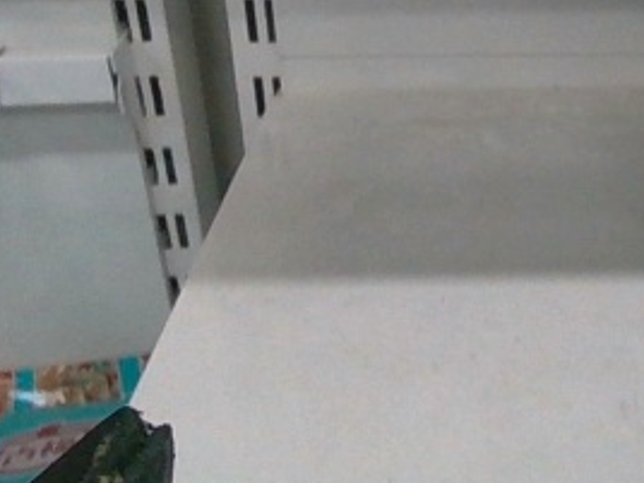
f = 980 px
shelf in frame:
yes
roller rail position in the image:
no roller rail in this image
